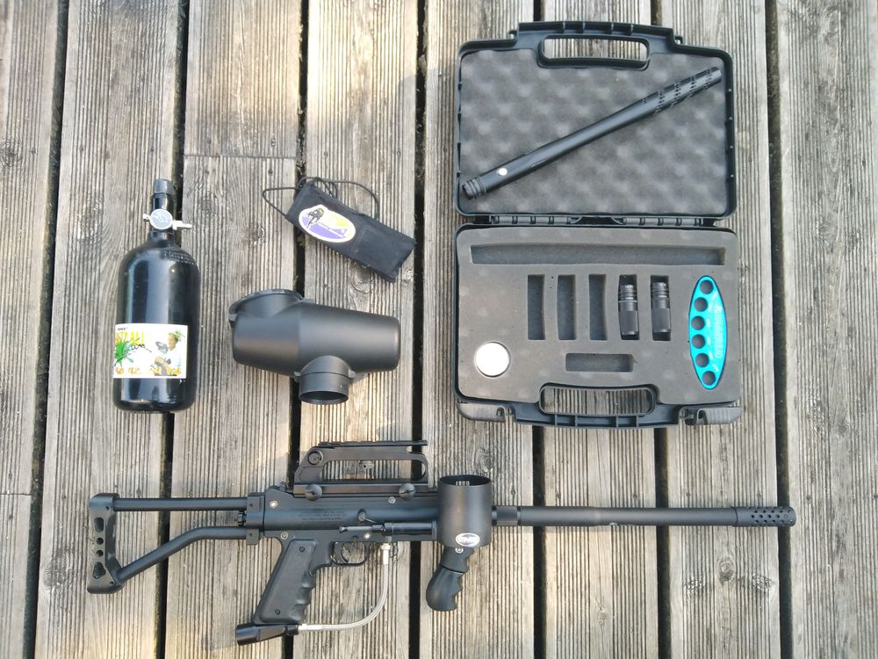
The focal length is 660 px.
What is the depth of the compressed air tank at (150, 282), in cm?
78.2
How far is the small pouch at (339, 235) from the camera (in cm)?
83.3
